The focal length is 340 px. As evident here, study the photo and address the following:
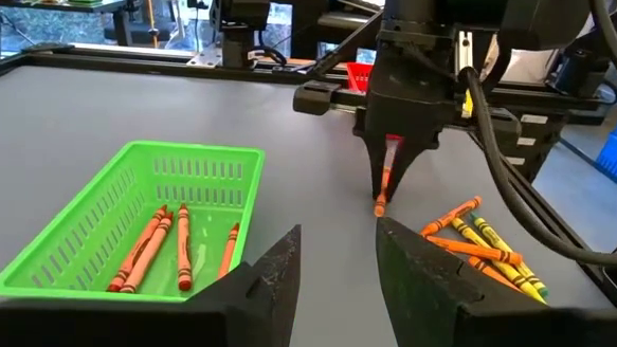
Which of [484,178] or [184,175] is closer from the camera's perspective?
[184,175]

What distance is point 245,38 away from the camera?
1.864 ft

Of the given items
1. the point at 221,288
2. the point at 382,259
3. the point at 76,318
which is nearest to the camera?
the point at 76,318

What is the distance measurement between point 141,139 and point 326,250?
0.865 feet

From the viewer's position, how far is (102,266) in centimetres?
22.9

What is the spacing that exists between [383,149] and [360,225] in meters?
0.070

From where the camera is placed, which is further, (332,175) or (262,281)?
(332,175)

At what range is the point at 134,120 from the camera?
433 millimetres

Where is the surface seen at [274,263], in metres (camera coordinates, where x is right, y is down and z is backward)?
(-0.007, 0.019, -0.072)

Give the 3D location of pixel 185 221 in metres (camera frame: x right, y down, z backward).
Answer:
(-0.098, 0.039, -0.271)

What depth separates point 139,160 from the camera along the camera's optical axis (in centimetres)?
27.6

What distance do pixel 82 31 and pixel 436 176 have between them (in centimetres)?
344.7

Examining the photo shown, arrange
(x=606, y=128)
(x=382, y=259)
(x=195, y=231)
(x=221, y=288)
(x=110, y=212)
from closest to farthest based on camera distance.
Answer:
(x=221, y=288) → (x=382, y=259) → (x=110, y=212) → (x=195, y=231) → (x=606, y=128)

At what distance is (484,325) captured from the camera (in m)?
0.051

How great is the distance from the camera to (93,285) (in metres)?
0.218

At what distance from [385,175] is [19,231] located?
12.52 inches

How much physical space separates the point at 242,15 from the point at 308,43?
0.409 meters

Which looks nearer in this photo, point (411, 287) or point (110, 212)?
point (411, 287)

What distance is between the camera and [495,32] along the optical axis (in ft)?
0.720

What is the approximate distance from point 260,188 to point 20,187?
0.220m

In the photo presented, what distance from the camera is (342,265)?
26.3 centimetres

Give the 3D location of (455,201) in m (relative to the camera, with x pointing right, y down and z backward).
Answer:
(0.148, 0.028, -0.348)

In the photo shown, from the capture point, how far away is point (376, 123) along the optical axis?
0.240 m
